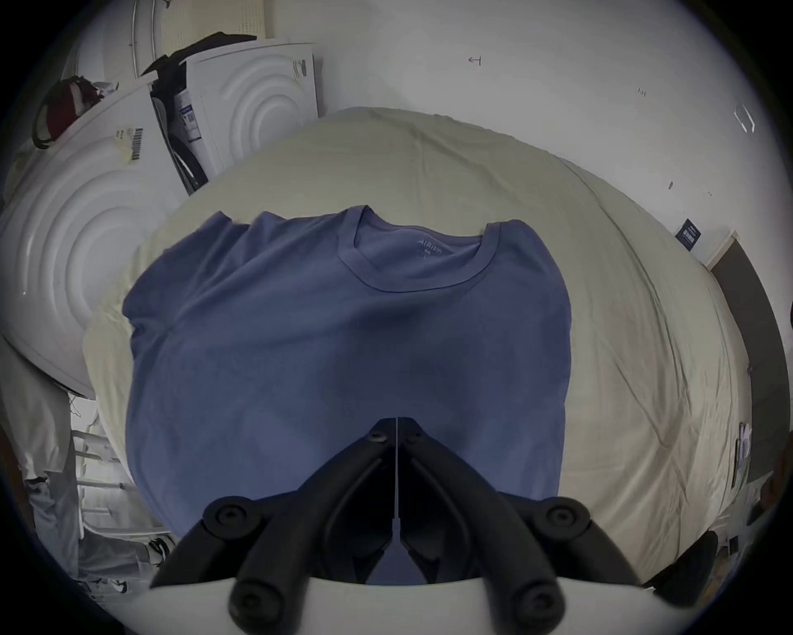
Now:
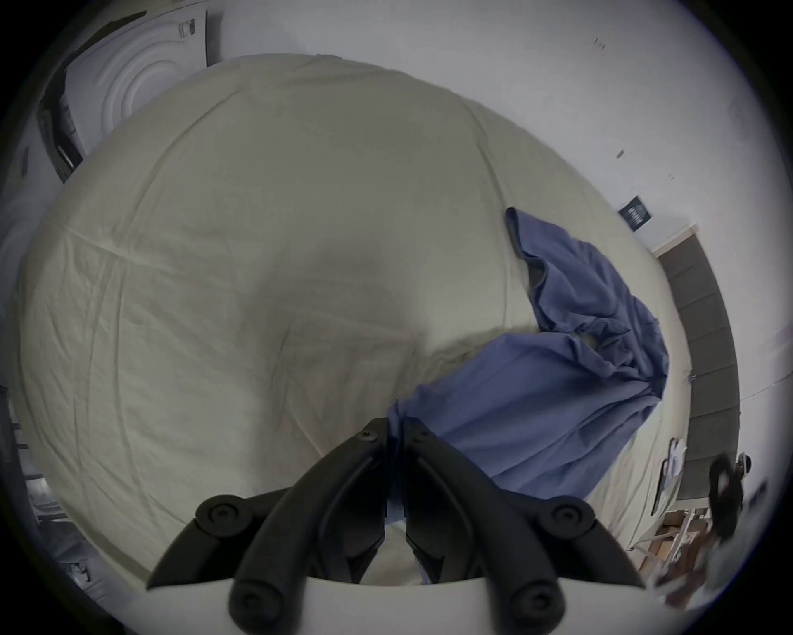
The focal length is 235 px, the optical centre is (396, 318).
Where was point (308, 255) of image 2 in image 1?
[595, 287]
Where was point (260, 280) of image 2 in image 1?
[586, 299]
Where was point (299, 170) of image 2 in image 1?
[557, 232]
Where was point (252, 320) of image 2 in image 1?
[594, 320]
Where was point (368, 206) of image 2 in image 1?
[599, 261]
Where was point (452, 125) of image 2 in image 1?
[584, 193]
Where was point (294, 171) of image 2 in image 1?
[555, 233]
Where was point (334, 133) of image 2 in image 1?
[548, 204]
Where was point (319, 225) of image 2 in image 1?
[590, 271]
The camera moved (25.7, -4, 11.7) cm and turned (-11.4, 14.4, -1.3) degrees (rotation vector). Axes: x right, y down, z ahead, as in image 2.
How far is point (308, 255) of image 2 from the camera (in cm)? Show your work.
In image 1: (595, 287)
Lens distortion: too large to triangulate
Depth ≈ 15.7 cm
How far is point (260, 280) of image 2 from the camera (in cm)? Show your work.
In image 1: (586, 299)
Lens distortion: too large to triangulate
Depth ≈ 14.1 cm
